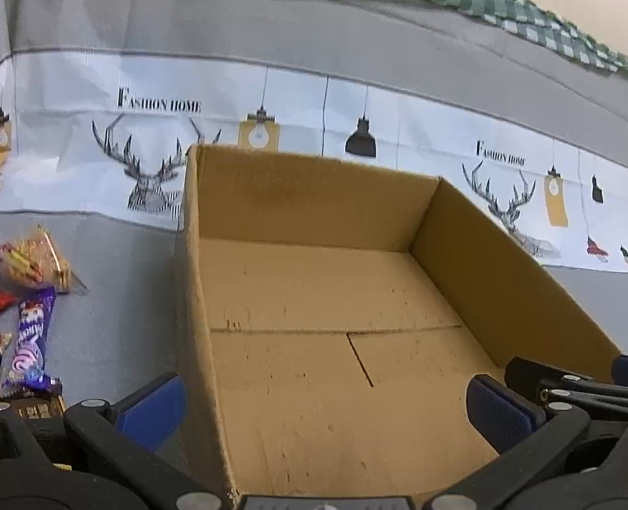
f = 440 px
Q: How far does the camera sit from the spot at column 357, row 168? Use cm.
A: About 43.6 centimeters.
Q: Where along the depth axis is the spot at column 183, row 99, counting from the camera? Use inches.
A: About 23.2 inches.
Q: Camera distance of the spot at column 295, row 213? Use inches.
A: About 17.7 inches.
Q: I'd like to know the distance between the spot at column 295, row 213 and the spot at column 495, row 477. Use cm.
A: About 39.8 centimeters.
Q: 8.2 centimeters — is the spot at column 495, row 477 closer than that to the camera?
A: Yes.
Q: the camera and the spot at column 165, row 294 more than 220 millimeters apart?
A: Yes.
